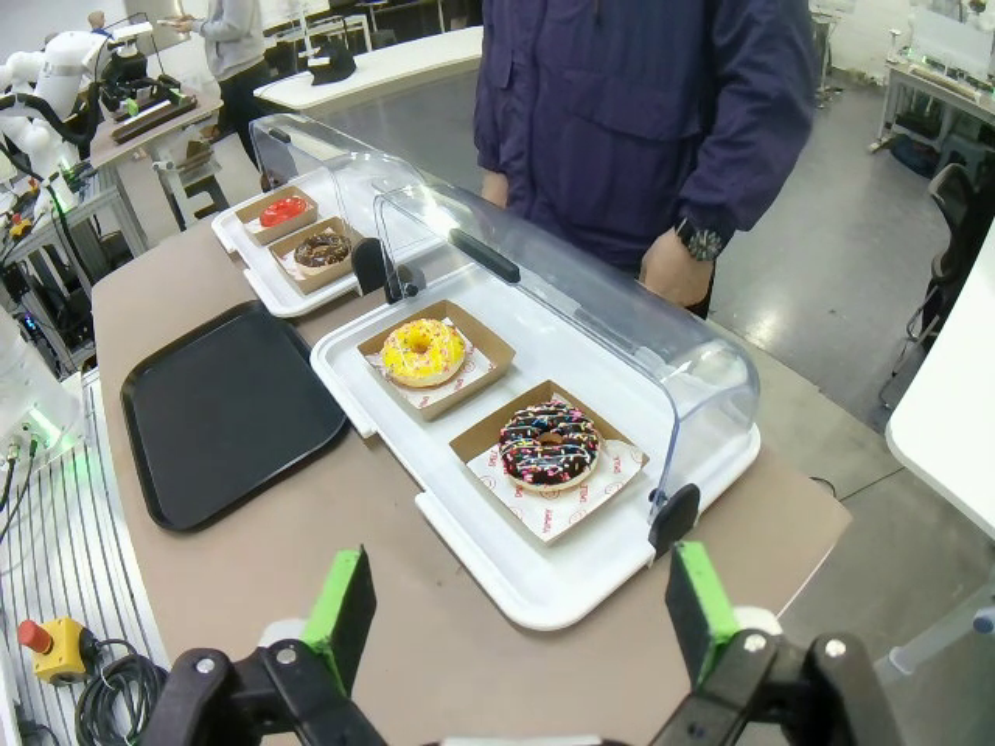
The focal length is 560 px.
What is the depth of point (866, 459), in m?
1.371
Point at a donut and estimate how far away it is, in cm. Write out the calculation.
Location: (551, 442)
Edge pixels: (503, 458), (598, 434)
Size in pixels = √((598 - 503)² + (458 - 434)²) = 98 px
Real size ≈ 9.0 cm
Depth = focal length × real size / size in pixels = 560 × 9.0 / 98 = 51.4 cm
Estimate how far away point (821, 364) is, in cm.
164.8
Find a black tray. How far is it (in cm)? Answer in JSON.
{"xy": [229, 407], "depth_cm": 64.3}
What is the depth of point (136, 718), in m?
0.493
